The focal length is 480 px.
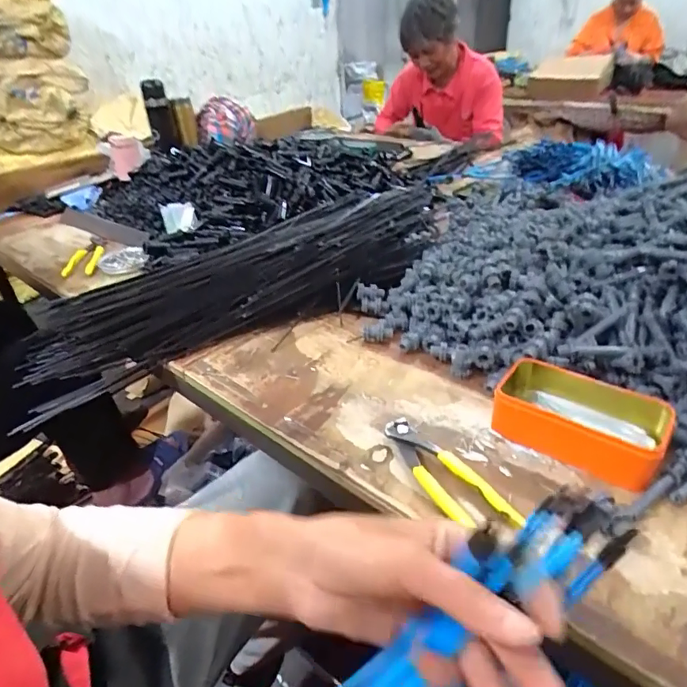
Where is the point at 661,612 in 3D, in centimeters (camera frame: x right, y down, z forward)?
(22.0, 18.6, 33.4)

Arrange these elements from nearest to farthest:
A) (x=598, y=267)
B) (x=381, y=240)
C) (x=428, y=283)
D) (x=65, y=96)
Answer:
(x=598, y=267)
(x=428, y=283)
(x=381, y=240)
(x=65, y=96)

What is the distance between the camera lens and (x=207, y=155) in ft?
3.57

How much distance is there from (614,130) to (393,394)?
2.35 m

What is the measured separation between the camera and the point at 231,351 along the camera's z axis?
0.62 metres

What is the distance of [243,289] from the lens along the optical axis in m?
0.67

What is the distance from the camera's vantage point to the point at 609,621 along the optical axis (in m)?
0.33

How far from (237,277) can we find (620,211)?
1.764 feet

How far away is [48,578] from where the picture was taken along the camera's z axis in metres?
0.34

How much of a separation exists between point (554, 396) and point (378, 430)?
0.623 ft

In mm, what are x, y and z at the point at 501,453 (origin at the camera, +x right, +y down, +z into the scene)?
(153, 107, 466)

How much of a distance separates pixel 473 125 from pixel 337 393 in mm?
1517

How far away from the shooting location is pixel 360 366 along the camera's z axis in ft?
1.92

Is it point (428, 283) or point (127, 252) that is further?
point (127, 252)

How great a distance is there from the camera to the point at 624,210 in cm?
65.1

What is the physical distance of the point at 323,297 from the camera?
68.6 centimetres

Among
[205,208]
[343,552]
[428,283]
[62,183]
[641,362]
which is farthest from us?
[62,183]

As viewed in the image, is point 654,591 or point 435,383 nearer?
point 654,591

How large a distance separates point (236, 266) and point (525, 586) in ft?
1.93

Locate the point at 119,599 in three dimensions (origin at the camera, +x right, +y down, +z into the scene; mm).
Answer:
(-149, 170, 320)

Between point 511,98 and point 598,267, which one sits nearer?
point 598,267

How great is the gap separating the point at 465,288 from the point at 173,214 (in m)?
0.65

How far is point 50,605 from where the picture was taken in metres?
0.34
